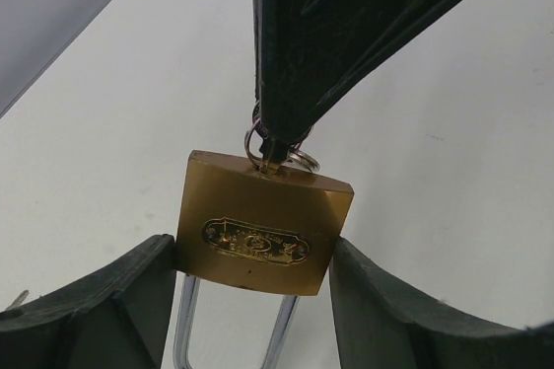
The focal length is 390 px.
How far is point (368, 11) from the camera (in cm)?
9.4
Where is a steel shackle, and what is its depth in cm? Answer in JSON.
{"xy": [232, 349], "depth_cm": 29.7}
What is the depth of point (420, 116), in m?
0.380
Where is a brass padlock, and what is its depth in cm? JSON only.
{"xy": [262, 222], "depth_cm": 12.9}
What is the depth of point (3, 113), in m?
0.474
